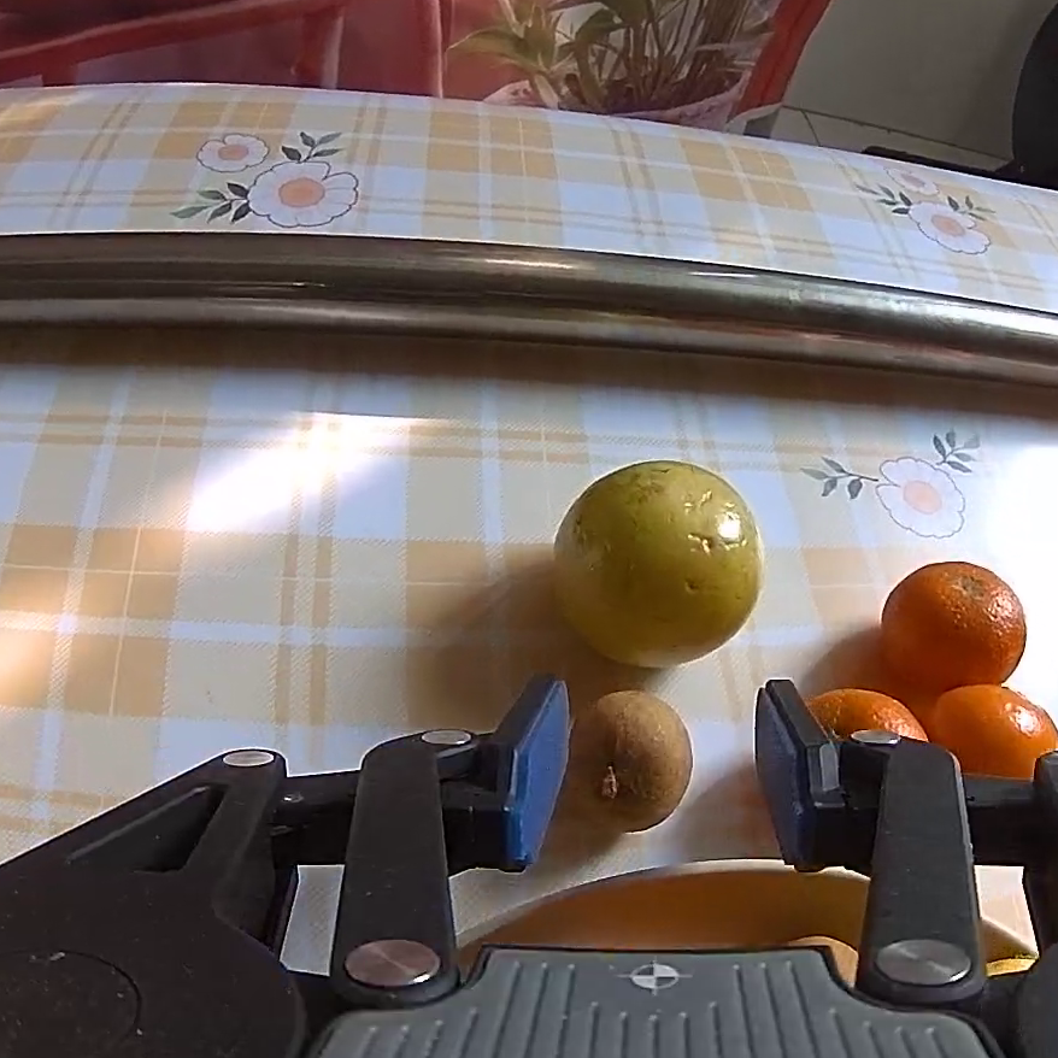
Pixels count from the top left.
checking depth order, the long metal rod or the yellow-green fruit @ (657, 552) nearer the camera?
[A] the yellow-green fruit [B] the long metal rod
A
Quick check: width of the yellow-green fruit @ (657, 552)?
[A] 4 centimetres [B] 8 centimetres
A
Work out how far the small round brown fruit @ (629, 753) is from the camera's viewpoint.
[A] 6 centimetres [B] 10 centimetres [C] 17 centimetres
C
